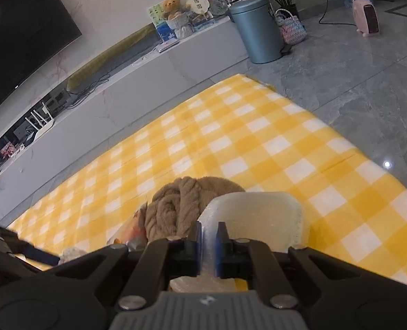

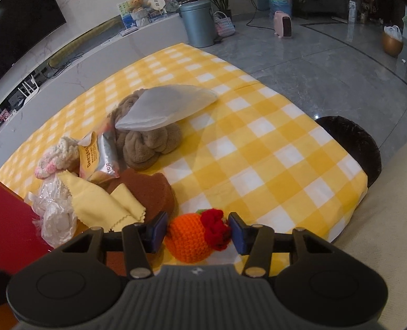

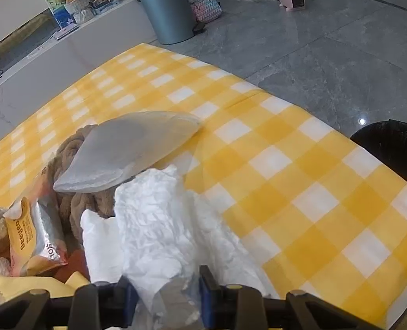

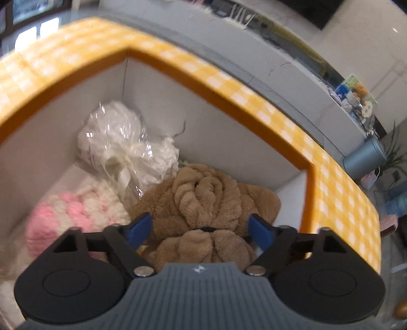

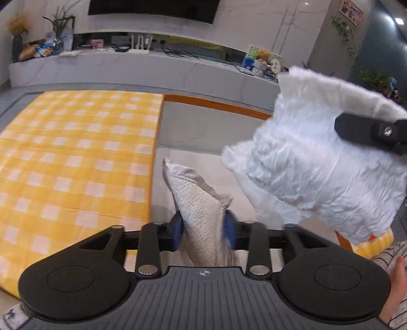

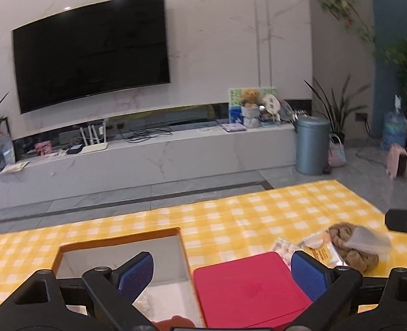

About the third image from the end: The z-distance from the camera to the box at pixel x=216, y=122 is 0.16 meters.
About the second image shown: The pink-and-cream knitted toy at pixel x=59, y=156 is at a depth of 0.22 meters.
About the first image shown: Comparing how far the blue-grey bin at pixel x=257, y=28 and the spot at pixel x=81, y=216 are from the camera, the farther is the blue-grey bin at pixel x=257, y=28.
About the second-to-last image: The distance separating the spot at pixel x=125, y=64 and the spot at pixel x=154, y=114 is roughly 1.38 meters.
